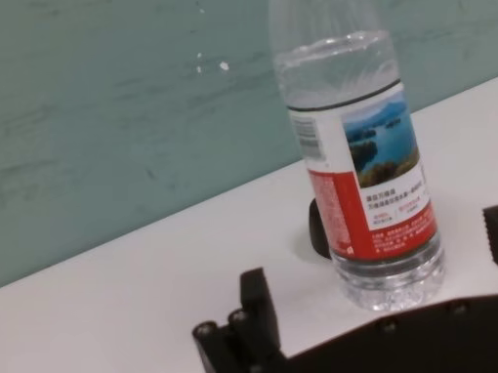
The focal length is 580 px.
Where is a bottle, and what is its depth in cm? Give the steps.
Pixel: (336, 64)
Opposite edges: (290, 118), (403, 90)
Apparent size = sqrt((403 - 290)^2 + (118 - 90)^2) = 116 px
Actual size ≈ 6.0 cm
Distance from the camera = focal length * actual size / apparent size = 580 * 6.0 / 116 = 30.0 cm
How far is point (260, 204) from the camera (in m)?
0.548
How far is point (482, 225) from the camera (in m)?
0.396
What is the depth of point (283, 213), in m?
0.515
